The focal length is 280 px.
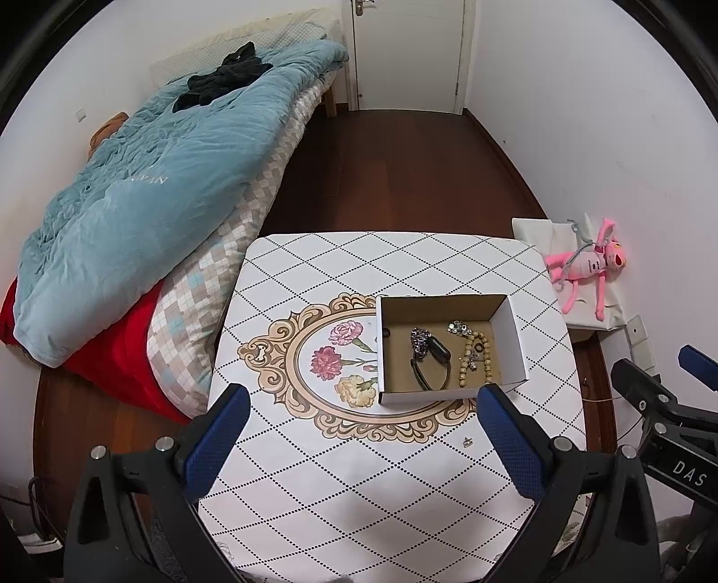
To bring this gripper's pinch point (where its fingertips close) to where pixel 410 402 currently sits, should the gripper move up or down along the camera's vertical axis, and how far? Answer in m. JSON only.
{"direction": "down", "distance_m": 0.087}

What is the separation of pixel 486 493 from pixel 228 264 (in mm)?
558

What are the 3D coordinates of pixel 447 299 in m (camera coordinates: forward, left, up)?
(0.337, -0.108, 0.007)

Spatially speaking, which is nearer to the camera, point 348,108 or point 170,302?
point 170,302

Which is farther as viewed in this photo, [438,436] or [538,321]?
[538,321]

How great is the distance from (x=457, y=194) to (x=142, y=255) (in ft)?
4.20

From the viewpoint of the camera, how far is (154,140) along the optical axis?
70.1 cm

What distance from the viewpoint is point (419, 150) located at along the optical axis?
1.43 metres

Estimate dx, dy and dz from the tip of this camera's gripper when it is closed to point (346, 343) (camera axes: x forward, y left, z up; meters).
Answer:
(0.248, 0.021, -0.018)

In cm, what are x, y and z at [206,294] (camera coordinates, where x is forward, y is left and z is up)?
(42.5, 27.1, 1.8)

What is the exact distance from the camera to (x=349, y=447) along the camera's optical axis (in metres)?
0.31

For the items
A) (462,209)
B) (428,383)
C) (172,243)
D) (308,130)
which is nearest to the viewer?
(428,383)

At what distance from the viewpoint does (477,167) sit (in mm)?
1340

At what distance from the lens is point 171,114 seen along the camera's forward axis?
2.884 ft

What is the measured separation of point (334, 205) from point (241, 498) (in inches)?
45.38

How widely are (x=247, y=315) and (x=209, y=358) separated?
0.11m

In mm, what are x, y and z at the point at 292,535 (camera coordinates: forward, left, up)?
(246, 86, -289)

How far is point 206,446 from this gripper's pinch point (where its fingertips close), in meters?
0.08

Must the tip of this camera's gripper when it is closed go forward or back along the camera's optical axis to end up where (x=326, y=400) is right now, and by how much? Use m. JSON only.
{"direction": "forward", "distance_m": 0.209}

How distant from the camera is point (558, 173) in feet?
2.82

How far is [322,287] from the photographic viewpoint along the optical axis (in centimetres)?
42.8

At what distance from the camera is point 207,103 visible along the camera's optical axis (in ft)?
2.90

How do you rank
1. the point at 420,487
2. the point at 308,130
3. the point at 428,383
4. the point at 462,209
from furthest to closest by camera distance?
the point at 308,130 → the point at 462,209 → the point at 428,383 → the point at 420,487

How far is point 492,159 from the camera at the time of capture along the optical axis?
1401 millimetres

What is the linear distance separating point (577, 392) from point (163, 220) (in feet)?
2.37

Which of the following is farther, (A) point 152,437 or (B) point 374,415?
(A) point 152,437

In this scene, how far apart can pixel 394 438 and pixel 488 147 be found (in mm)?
1884
